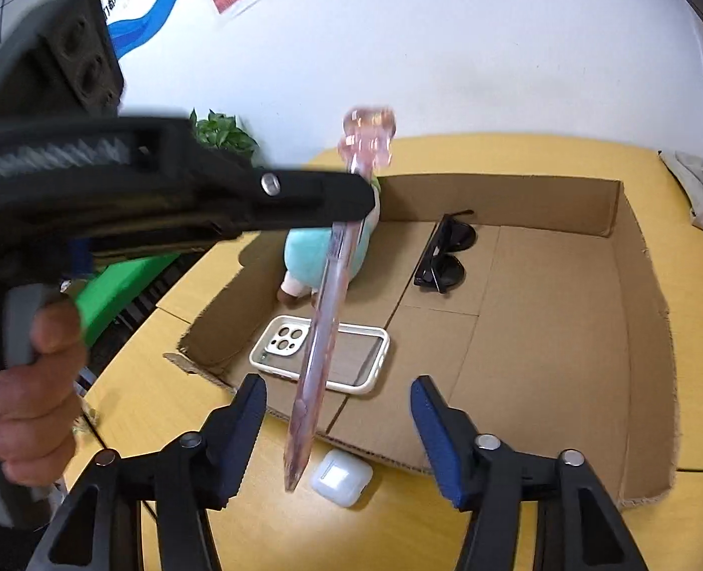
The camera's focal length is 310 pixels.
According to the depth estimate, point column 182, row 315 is 47 cm from the camera.
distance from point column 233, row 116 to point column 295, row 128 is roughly 31 cm
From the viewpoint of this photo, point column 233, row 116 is 102 cm away.
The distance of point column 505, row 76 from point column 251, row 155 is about 97 cm.
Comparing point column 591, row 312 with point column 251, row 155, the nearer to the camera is point column 591, row 312.
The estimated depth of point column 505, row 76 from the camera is 54 cm.
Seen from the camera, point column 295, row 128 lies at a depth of 95 cm.
